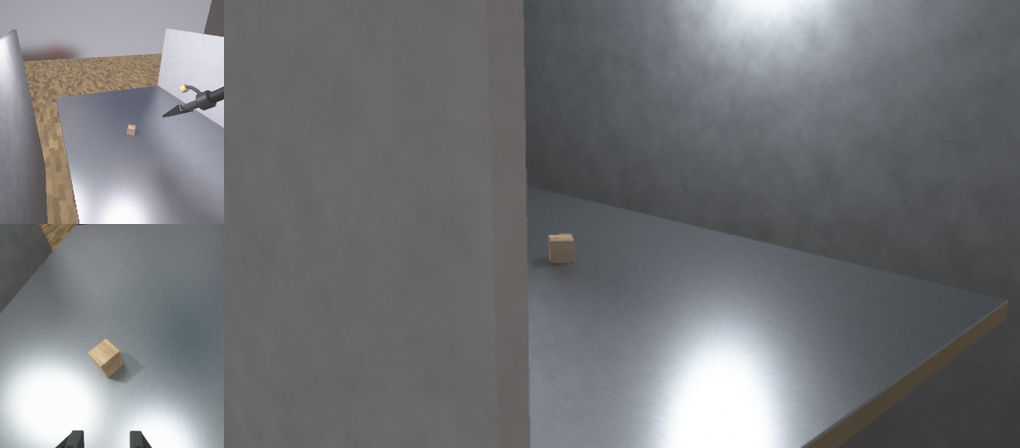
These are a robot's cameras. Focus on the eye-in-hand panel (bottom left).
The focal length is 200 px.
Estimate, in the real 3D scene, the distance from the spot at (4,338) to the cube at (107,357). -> 28.4 cm
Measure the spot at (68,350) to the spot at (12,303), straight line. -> 26.7 cm
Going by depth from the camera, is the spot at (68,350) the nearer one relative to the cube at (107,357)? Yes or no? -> no
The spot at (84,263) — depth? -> 59.0 cm
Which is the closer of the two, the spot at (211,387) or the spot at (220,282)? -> the spot at (211,387)
